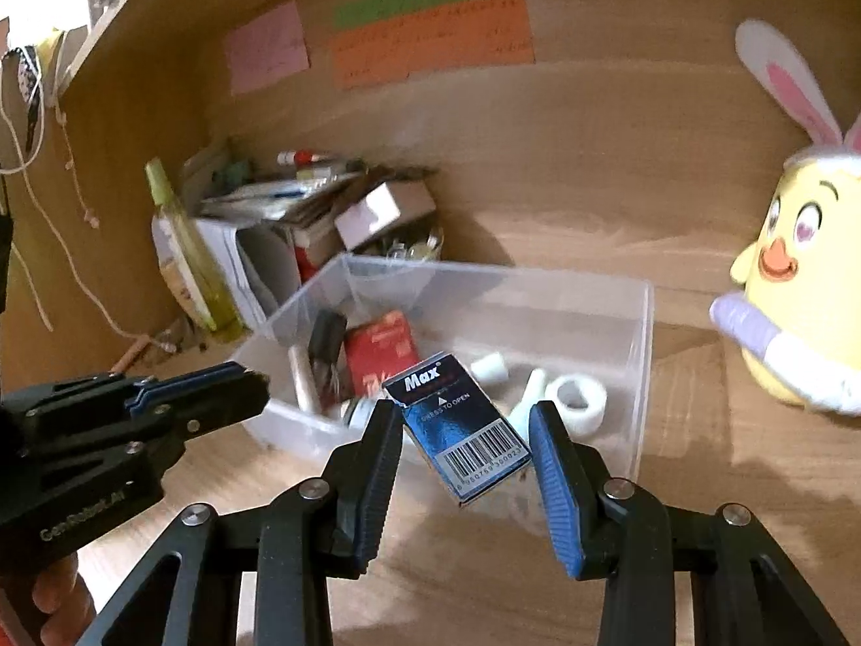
Q1. Teleop here, how wide is the small blue packet seen at 463,435 so I can set the jaws?
(A) 4 centimeters
(B) 3 centimeters
A1. B

Q2. The tape roll seen at 579,397 or the red packet seen at 379,349, farther from camera?
(A) the tape roll
(B) the red packet
A2. B

